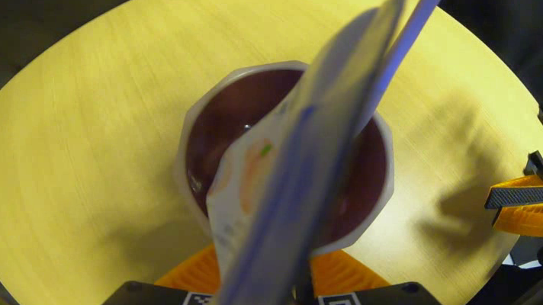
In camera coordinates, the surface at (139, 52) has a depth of 27 cm.
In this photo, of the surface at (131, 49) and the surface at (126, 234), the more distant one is the surface at (131, 49).
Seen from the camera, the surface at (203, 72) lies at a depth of 26 cm.
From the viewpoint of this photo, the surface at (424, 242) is 21 cm away.
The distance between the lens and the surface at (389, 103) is 26 cm.
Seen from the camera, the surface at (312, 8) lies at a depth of 30 cm.
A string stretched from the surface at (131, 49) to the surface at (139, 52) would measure 2 cm.
